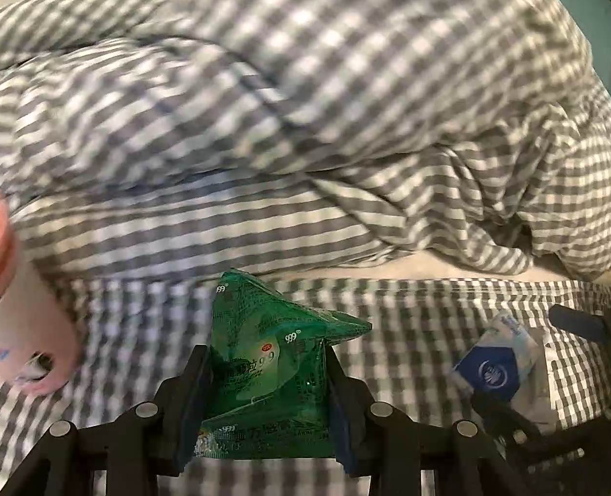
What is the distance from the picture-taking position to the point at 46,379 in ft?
0.430

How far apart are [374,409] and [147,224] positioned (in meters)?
0.183

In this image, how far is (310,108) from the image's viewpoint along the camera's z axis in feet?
0.484

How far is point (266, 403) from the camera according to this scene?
0.093 m

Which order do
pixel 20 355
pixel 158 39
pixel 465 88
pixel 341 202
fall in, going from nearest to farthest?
pixel 20 355 → pixel 158 39 → pixel 465 88 → pixel 341 202

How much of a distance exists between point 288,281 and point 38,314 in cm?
18.2

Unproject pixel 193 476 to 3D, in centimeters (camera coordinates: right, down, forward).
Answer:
(-6.0, 13.1, 12.6)

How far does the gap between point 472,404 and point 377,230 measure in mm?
148

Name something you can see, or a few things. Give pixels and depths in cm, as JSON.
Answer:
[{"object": "crumpled green sachet pack", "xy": [269, 373], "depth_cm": 9.4}, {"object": "bunched checked duvet", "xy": [274, 116], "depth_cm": 15.2}]

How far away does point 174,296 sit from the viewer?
208 millimetres

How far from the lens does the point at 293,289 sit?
22.7 centimetres

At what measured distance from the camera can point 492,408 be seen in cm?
13.2

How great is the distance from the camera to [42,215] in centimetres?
17.1

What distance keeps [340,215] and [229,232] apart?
0.084 metres

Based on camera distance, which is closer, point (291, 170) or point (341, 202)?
point (291, 170)

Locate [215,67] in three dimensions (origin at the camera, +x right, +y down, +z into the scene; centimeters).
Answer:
(-4.2, -9.6, 13.1)

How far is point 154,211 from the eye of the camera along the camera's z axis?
0.190m

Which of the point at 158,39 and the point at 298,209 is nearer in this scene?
the point at 158,39
